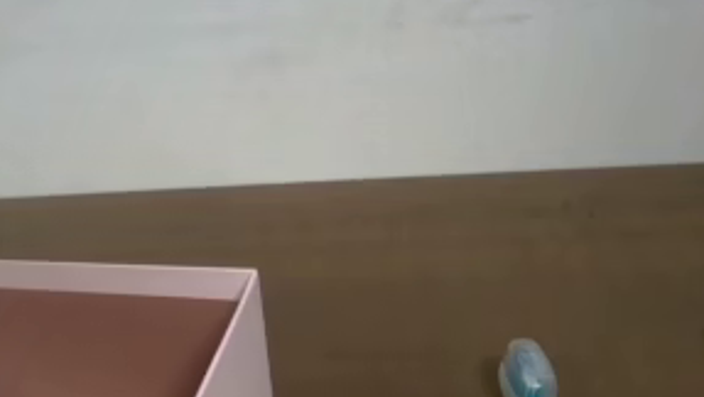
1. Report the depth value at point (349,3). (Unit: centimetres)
58.1 centimetres.
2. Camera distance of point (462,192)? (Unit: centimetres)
60.7 centimetres.
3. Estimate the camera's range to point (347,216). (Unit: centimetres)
57.8 centimetres.
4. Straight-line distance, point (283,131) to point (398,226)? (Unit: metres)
0.126 metres.
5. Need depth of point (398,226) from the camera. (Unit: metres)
0.561 metres.
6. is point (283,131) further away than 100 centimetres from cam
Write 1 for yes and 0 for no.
0
